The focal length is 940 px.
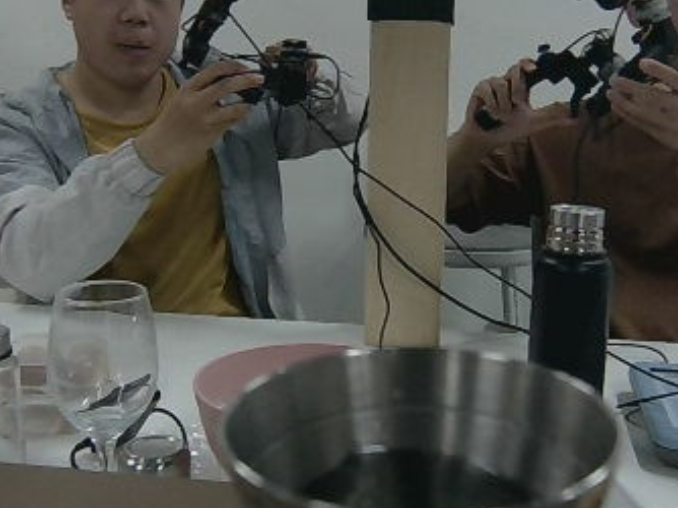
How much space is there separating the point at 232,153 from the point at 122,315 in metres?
0.812

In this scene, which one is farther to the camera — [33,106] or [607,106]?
[33,106]

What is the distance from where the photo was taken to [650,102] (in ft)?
3.810

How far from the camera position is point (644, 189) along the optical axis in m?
1.516

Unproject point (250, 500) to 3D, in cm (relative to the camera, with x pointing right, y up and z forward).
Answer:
(-1.9, -5.3, 20.4)

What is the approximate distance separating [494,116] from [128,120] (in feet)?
1.728

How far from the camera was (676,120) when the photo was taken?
3.845ft

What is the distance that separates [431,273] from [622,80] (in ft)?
1.109

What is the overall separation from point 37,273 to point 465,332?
554mm

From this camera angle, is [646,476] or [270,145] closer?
[646,476]

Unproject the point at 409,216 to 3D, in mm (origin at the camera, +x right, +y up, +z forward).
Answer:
(84, 45, 1125)

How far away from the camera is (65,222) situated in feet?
3.769

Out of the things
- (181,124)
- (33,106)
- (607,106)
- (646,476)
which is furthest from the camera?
(33,106)

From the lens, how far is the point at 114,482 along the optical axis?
568mm

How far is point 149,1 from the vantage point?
1.259 m

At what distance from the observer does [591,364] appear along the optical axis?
85.1 centimetres

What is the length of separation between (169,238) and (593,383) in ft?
2.481

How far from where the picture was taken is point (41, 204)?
117.3cm

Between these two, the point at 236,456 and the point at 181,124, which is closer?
the point at 236,456

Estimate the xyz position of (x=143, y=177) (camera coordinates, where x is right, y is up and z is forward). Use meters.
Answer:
(-0.237, 0.092, 1.138)

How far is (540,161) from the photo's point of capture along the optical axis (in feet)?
5.222

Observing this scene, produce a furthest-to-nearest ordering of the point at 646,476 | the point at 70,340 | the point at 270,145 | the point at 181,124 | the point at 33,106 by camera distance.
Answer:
the point at 270,145
the point at 33,106
the point at 181,124
the point at 646,476
the point at 70,340

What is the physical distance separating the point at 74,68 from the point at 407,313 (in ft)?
2.066
